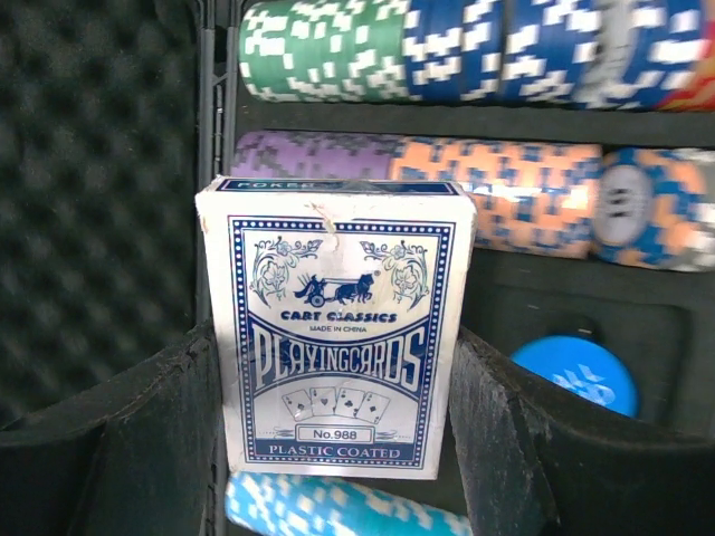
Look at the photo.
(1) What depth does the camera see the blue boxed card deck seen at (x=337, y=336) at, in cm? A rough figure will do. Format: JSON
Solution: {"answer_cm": 13}
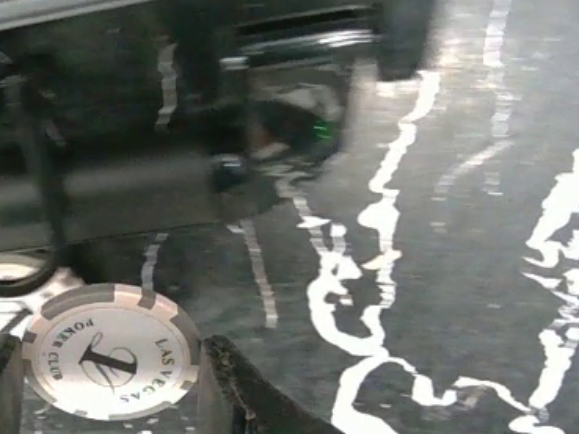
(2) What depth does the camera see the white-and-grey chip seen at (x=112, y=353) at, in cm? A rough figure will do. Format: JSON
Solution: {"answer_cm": 14}
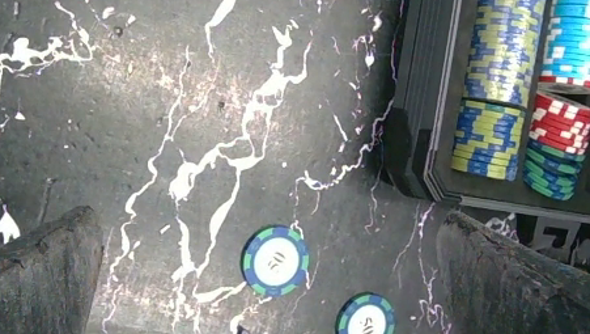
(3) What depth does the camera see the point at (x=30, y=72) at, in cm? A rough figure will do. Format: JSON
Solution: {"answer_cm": 26}
